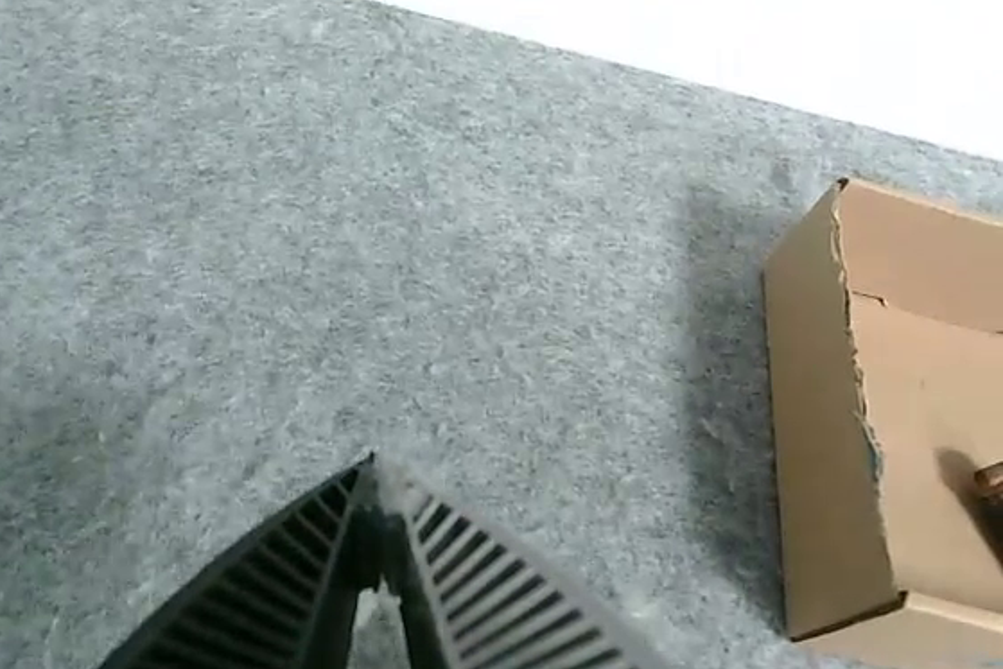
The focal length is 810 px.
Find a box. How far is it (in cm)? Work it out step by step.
Pixel: (831, 454)
Opposite edges: (882, 187), (882, 664)
Size in the image = 664 − 187 = 477 px
Real size ≈ 15.5 cm
Distance from the camera = focal length × real size ÷ size in the image = 810 × 15.5 ÷ 477 = 26.3 cm
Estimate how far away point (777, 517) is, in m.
0.264
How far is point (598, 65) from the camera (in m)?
0.369
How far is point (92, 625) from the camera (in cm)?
20.8
